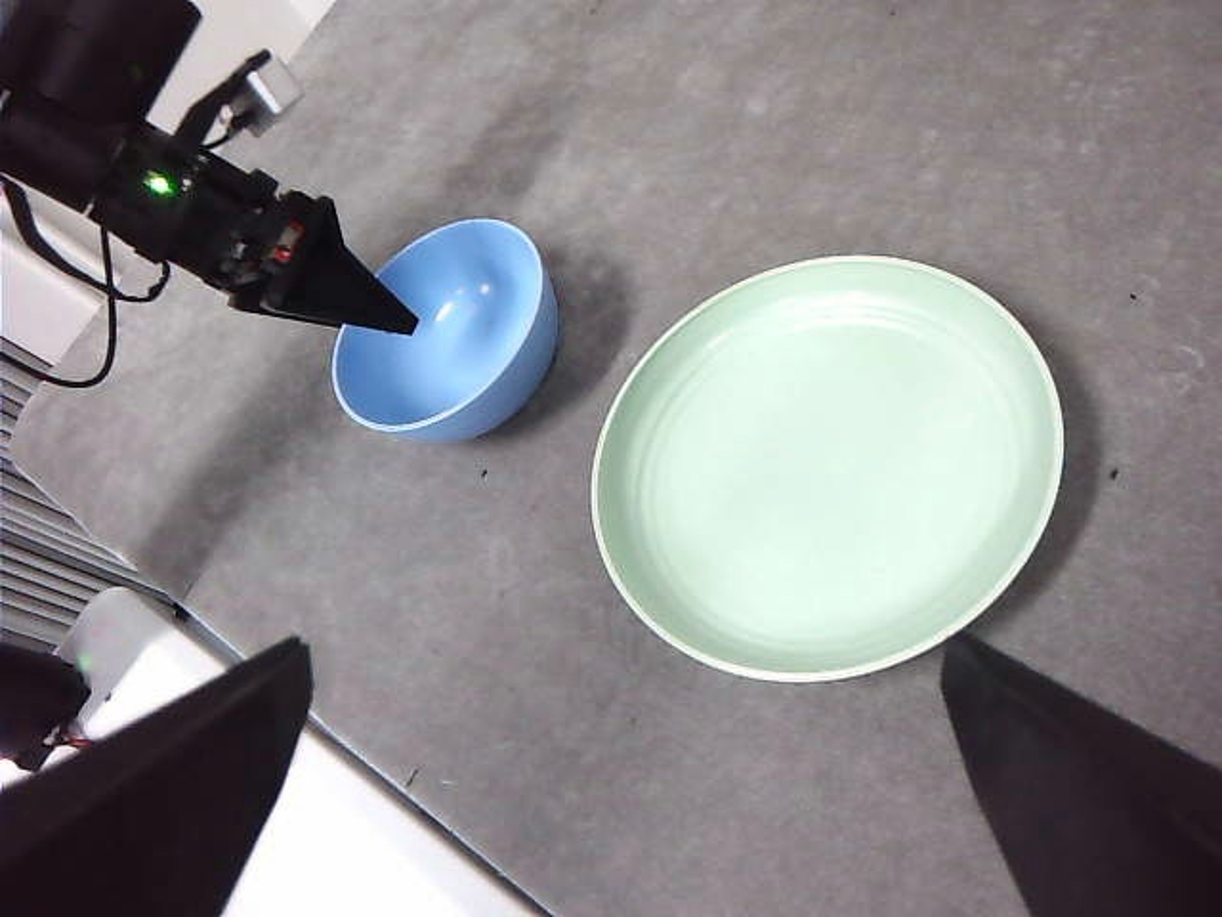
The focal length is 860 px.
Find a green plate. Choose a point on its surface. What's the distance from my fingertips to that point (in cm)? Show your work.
Where the fingertips would meet: pixel (633, 662), depth ≈ 12.3 cm
Green plate: pixel (829, 453), depth ≈ 38.5 cm
Forward = object depth − fingertip depth = 38.5 − 12.3 = 26.2 cm
Right of the fingertips ≈ 9.0 cm
Down from the fingertips ≈ -3.1 cm
Total distance = √(forward² + right² + down²) = √(26.2² + 9.0² + (-3.1)²) = 27.9 cm
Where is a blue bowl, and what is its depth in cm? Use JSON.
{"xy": [451, 381], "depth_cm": 50.7}
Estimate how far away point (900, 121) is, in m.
0.460
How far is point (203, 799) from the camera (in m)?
0.097
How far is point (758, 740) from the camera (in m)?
0.346
